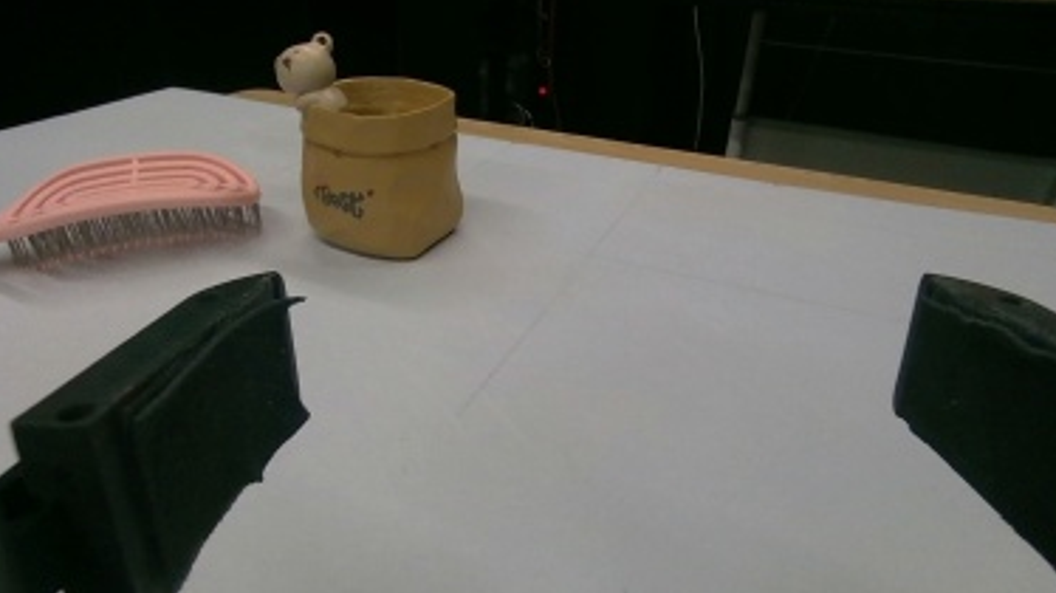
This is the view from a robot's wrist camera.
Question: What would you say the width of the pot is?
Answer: roughly 3.0 inches

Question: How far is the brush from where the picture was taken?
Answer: roughly 11.9 inches

